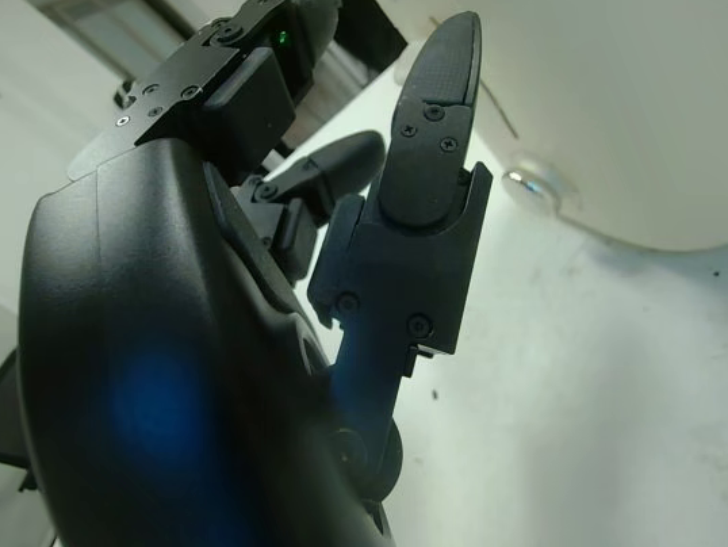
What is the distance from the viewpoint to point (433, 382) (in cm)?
21.3

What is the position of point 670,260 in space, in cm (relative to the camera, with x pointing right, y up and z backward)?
(11.8, 0.5, -16.5)

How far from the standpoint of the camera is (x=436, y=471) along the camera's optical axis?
0.184 metres

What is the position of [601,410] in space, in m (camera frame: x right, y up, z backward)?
(0.083, -0.048, -0.152)

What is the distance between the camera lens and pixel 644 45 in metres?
0.106

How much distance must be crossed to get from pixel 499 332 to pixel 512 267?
0.125ft

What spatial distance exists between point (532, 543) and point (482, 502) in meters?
0.022

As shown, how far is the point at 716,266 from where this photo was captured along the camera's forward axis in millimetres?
152

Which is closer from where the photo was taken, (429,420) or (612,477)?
(612,477)

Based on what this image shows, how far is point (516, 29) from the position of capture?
118 mm

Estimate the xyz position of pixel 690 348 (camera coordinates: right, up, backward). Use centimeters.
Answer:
(10.8, -2.5, -14.4)

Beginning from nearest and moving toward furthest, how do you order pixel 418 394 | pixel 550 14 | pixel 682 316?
1. pixel 550 14
2. pixel 682 316
3. pixel 418 394

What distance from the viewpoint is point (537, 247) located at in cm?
21.5

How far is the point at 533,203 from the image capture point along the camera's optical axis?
0.179m

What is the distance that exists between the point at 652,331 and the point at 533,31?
0.112 m

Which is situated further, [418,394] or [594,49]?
[418,394]

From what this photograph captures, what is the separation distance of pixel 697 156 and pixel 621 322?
6.7 centimetres

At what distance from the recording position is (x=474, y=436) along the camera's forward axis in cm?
18.0

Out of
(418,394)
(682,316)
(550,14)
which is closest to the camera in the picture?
(550,14)

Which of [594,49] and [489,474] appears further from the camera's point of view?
[489,474]

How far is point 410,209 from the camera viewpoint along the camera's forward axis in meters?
0.079

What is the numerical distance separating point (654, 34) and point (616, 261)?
0.331ft

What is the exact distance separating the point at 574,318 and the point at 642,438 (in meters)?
0.052
